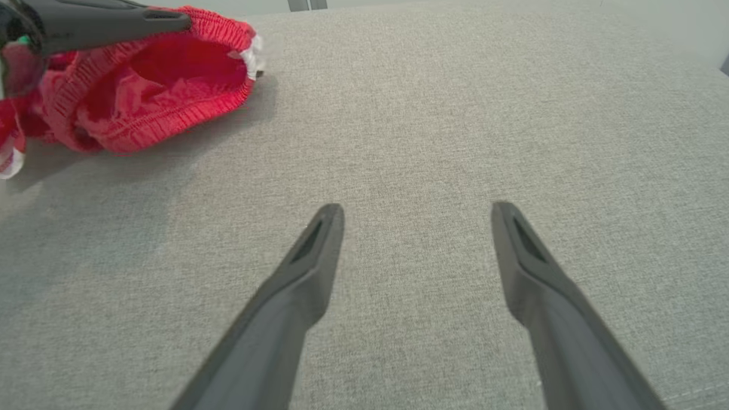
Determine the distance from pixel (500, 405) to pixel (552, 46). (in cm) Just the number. 32.6
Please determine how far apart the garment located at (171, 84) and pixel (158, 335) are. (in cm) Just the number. 16.3
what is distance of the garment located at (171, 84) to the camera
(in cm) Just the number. 26.4
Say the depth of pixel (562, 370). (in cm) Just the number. 6.5
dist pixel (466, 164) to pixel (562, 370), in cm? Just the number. 19.5
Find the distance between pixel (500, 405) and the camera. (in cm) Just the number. 17.3
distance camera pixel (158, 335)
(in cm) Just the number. 20.5
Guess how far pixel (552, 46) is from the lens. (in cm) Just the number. 34.1
